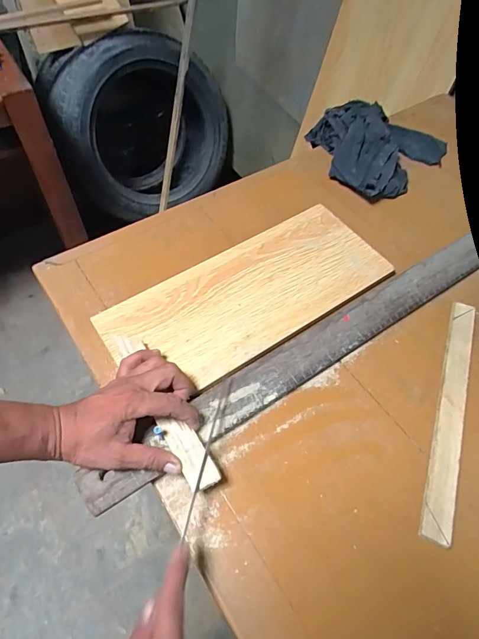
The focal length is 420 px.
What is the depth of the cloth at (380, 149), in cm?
72.7
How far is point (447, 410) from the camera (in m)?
0.460
